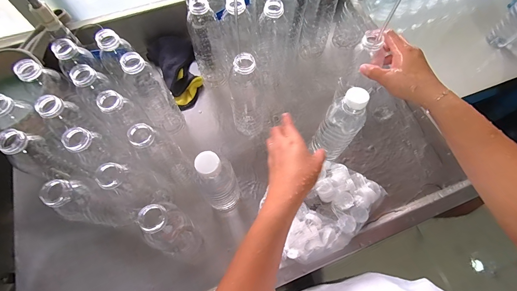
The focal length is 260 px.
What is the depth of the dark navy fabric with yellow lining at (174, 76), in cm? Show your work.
Endpoints: (152, 38), (194, 104)
True size ≈ 18.0 cm
Size in the image = √((194 - 152)² + (104 - 38)²) = 78 px
Depth = focal length × true size / size in the image = 260 × 18.0 / 78 = 60.0 cm
